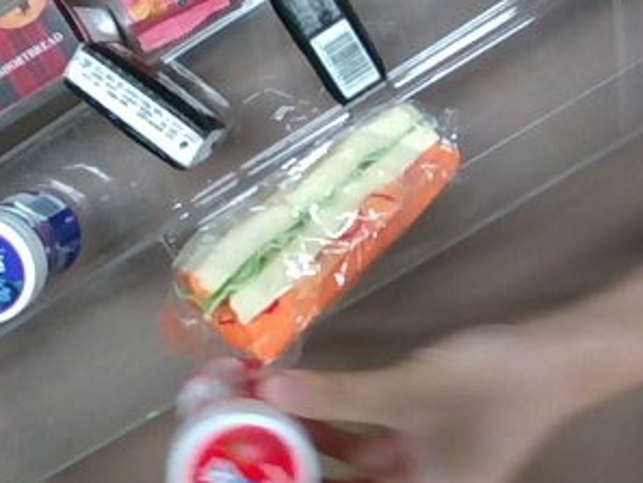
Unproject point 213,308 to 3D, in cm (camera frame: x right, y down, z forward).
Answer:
(-4.0, 2.5, 30.7)

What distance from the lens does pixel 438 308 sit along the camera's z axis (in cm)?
57.3

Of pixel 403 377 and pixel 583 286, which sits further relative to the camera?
pixel 583 286

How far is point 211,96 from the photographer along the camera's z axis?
0.539 m

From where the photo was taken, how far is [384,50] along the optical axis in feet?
1.760

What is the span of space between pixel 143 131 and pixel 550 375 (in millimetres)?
226

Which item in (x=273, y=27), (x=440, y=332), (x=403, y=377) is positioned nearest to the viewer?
(x=403, y=377)

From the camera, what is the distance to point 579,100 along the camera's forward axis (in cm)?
53.8

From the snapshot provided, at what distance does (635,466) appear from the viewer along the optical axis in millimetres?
590

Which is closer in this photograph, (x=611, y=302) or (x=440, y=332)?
(x=611, y=302)

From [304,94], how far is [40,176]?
178mm

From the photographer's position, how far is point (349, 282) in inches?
13.65

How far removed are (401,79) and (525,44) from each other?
81mm

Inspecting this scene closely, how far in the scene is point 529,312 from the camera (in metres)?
0.570

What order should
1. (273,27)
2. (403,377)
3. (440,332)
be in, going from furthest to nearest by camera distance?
1. (440,332)
2. (273,27)
3. (403,377)

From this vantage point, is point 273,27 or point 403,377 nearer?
point 403,377

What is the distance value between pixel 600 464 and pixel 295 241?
37.2 centimetres

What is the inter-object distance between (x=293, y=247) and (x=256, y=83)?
0.779 ft

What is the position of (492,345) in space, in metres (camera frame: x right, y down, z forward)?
(0.079, 0.048, 0.381)

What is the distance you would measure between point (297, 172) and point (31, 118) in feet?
0.764

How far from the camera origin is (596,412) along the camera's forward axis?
0.583 meters

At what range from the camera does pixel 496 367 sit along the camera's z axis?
0.378m

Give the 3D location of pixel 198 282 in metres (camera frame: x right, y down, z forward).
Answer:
(-0.044, 0.015, 0.303)
